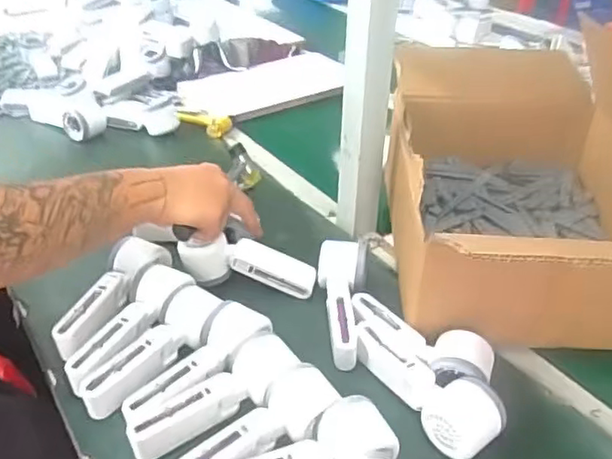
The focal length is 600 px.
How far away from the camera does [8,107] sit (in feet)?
3.683

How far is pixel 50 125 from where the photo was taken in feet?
3.598

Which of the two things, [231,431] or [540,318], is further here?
[540,318]

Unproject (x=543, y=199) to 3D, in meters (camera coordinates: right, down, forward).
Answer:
(0.323, -0.040, 0.816)

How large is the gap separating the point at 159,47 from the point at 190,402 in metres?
0.943

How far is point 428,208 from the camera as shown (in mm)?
755

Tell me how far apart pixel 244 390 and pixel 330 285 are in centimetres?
16.5

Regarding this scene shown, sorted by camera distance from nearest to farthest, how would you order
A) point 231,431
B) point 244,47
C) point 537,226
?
point 231,431
point 537,226
point 244,47

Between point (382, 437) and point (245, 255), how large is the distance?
0.949 feet

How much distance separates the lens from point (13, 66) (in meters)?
1.336

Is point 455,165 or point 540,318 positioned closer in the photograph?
point 540,318

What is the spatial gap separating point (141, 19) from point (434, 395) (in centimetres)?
115.5

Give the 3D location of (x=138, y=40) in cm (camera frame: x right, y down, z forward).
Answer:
(-36.6, -41.2, 130.9)

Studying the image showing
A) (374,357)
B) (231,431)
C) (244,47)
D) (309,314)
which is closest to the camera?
(231,431)

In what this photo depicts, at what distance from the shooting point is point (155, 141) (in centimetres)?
106.7

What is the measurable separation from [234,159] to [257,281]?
0.219 meters

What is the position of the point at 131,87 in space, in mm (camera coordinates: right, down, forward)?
(-345, -279, 1182)

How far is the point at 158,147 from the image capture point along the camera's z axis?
1064 millimetres

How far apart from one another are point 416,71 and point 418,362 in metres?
0.494

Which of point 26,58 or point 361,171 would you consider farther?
point 26,58

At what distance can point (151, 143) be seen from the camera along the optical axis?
1.065 m

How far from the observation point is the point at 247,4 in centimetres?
205.2

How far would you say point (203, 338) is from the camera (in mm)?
599
